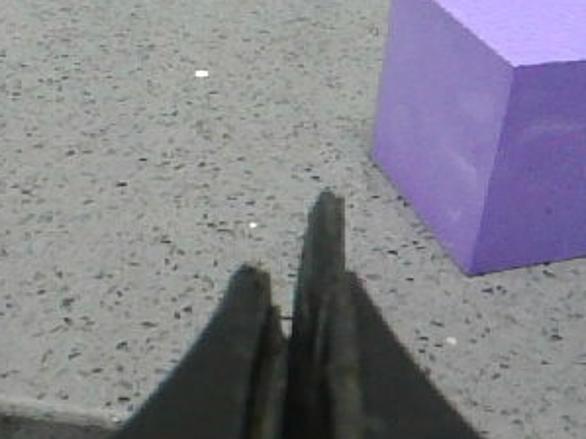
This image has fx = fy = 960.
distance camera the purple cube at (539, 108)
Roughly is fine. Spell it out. Nine inches.
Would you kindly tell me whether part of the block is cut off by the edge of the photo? Yes, it is.
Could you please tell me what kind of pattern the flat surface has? It is covered in small, irregular dark specks.
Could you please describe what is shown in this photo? A purple block sits at the upper right on a grey, speckled surface. Dark, blurry gripper fingers reach in from the bottom of the view, and the rest of the surface is mostly clear.
